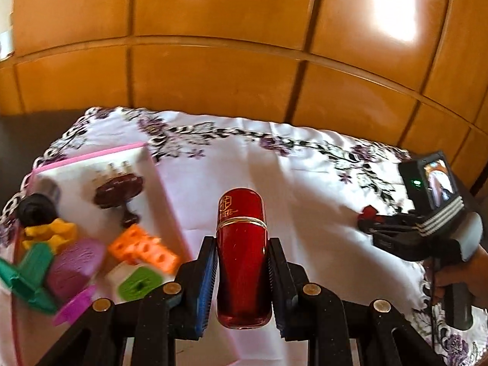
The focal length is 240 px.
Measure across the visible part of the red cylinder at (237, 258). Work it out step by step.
True span: about 2.2 cm
Edge pixels: (218, 258), (267, 258)
Span in pixels = 267 - 218 = 49 px
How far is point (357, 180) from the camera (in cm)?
39.5
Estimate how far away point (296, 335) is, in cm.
6.3
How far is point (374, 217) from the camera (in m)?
0.30
